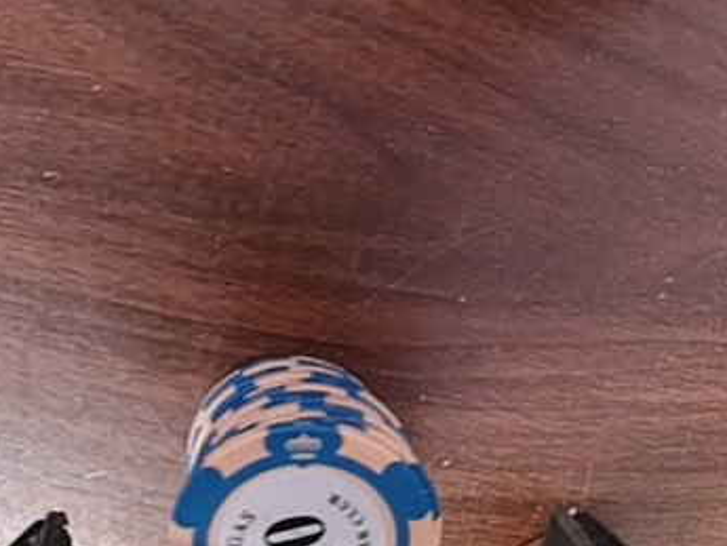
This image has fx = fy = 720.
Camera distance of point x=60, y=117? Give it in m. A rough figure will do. 0.12 meters
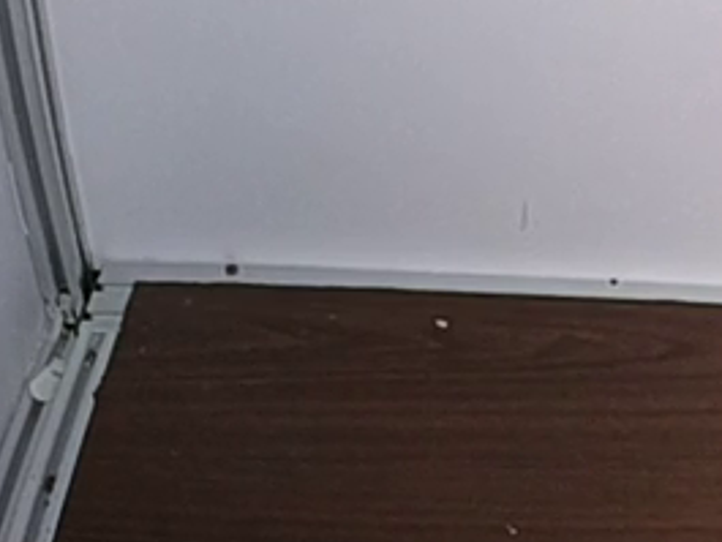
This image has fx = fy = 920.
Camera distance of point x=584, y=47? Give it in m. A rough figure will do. 0.52 meters
